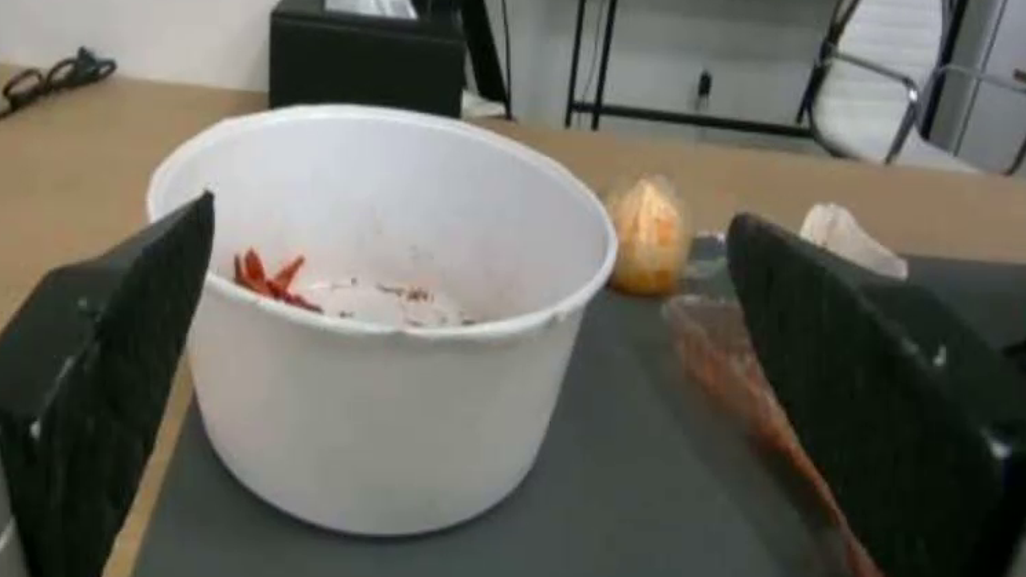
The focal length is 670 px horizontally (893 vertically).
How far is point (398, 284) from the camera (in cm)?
45.2
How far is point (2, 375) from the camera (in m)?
0.081
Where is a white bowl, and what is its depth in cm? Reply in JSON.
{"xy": [378, 424], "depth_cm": 26.3}
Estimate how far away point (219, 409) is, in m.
0.295
